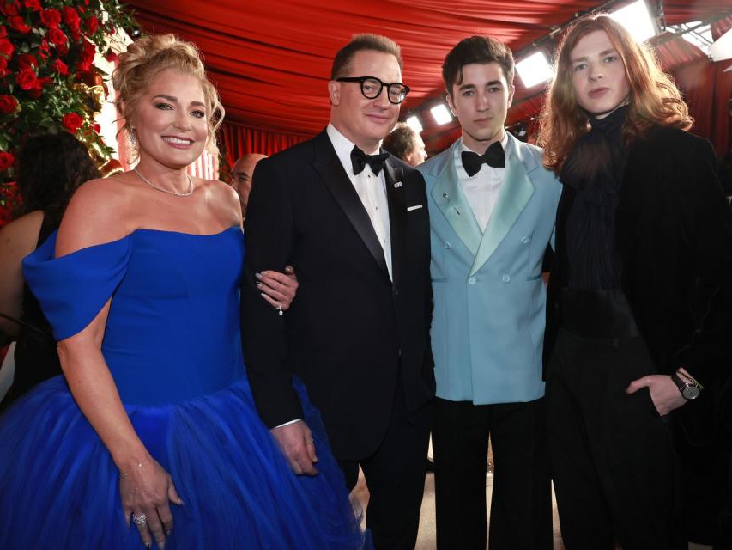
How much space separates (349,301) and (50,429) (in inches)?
32.1

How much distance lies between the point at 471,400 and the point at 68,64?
247cm

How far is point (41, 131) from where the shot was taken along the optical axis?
2431 mm

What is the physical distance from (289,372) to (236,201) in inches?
23.6

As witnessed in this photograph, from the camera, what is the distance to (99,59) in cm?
350

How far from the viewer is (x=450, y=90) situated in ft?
6.82

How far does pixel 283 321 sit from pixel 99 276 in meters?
0.52

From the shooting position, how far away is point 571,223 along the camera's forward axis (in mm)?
1743

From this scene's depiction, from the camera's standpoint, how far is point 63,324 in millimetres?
1288

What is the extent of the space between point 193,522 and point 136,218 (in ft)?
2.42

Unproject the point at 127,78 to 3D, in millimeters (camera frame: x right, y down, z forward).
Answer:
(-637, -524, 1510)

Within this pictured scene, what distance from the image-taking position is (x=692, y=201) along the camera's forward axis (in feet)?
4.78

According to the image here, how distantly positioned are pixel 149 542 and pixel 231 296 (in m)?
0.65

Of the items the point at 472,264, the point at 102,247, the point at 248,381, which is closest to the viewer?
the point at 102,247

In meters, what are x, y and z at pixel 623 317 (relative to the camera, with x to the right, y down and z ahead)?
(0.74, 0.12, 1.58)

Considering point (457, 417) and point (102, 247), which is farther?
point (457, 417)

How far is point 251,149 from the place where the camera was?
10.5 m

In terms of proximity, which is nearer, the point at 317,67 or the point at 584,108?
the point at 584,108

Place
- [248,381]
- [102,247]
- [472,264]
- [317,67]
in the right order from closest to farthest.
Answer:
[102,247] → [248,381] → [472,264] → [317,67]

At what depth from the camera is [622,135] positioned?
5.42 feet

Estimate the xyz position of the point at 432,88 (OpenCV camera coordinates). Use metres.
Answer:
(0.99, -2.76, 8.22)

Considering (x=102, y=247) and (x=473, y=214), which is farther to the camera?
(x=473, y=214)

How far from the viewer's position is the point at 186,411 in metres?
1.43
